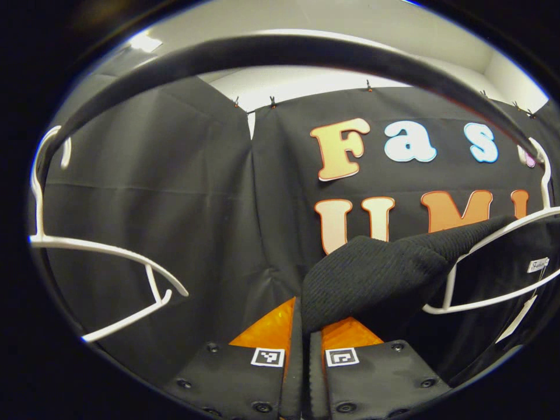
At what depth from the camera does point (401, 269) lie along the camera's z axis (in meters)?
0.092

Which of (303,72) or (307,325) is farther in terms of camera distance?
(303,72)

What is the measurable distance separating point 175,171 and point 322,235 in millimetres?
688

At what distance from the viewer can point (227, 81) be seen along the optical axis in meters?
1.224

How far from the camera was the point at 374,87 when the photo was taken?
2.514 ft

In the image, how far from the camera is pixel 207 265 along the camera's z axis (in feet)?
2.068

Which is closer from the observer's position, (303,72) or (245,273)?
(245,273)

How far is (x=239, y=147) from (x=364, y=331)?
105.4cm

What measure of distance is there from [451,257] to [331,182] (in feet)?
2.555

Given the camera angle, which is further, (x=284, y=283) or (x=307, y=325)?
(x=284, y=283)

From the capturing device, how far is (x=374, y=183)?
729 mm

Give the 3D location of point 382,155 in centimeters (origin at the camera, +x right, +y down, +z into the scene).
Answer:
(45.9, -28.8, 72.0)

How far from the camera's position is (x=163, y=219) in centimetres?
50.8

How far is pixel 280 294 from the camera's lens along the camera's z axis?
36.81 inches

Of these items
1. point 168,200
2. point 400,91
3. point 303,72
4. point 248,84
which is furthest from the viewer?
point 248,84

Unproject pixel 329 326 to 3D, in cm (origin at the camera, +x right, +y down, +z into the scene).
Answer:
(2.7, 7.8, 8.7)

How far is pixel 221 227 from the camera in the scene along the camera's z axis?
0.750 meters

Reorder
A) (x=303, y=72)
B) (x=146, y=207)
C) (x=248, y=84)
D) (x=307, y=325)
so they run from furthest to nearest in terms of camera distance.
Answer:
(x=248, y=84) → (x=303, y=72) → (x=146, y=207) → (x=307, y=325)

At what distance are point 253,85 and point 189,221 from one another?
1.271 metres

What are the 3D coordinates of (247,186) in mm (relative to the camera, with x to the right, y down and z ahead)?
(-177, -143, 988)

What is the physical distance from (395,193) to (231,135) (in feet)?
2.890

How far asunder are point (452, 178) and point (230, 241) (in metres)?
1.030

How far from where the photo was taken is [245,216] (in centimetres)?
91.6
